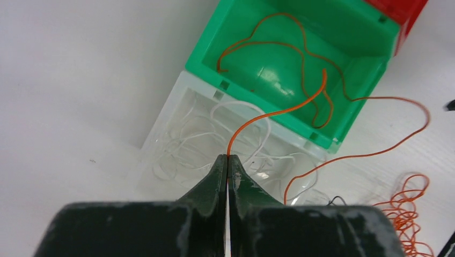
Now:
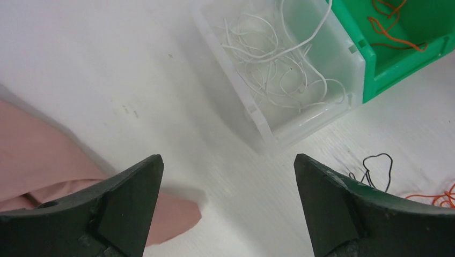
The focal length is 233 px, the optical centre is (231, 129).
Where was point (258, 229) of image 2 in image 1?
out of view
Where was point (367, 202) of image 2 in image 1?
on the gripper
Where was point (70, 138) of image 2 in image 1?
out of view
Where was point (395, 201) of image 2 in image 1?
on the gripper
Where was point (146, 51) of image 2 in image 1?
[61, 165]
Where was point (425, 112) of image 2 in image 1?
[369, 124]
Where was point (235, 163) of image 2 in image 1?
hidden
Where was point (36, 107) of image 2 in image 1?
out of view
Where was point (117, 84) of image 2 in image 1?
[48, 211]
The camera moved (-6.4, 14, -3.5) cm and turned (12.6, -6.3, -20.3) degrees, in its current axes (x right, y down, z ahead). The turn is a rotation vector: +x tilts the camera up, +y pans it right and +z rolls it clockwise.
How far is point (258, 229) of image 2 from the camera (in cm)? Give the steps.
In image 1: out of view, so can't triangulate
Depth ≈ 29.2 cm
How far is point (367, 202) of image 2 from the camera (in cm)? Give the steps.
In image 1: it moves with the camera, so can't triangulate
Depth ≈ 7.2 cm
